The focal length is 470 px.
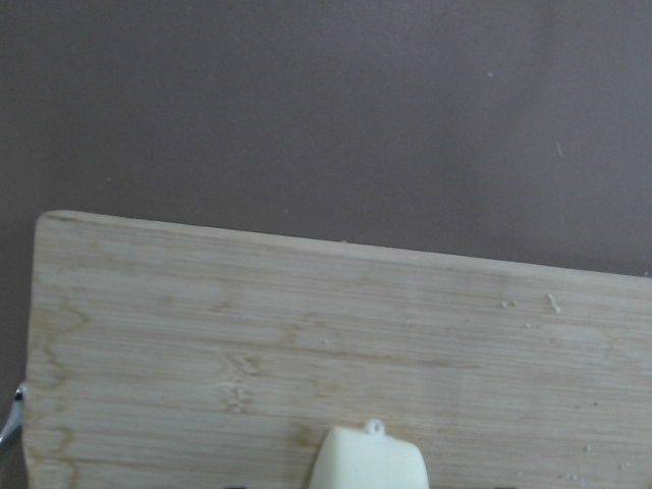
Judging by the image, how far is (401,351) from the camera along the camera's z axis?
172 millimetres

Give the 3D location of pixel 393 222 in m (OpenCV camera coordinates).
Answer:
(0.026, -0.008, 0.184)

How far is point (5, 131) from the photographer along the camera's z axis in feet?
0.556

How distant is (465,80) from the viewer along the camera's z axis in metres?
0.183

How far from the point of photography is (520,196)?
18.8 cm

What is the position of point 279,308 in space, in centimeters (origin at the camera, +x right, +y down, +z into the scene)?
(-1.7, 2.3, 16.7)

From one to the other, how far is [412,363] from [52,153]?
152mm

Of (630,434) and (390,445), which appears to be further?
(630,434)

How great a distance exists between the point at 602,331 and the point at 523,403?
0.041 m

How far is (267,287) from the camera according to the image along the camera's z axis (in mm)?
166

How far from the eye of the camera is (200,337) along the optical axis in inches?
6.49

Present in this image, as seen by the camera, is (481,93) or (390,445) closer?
(390,445)

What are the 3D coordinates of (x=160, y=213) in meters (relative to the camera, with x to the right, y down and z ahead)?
(-0.062, -0.011, 0.176)

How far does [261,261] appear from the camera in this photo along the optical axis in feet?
0.541

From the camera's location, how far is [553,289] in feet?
0.579

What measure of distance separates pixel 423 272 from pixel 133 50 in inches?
5.22

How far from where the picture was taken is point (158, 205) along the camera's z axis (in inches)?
6.93

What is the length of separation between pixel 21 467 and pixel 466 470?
169mm

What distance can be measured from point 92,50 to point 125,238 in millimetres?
71

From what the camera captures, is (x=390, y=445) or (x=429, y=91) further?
(x=429, y=91)

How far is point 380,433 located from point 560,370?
7.3 centimetres
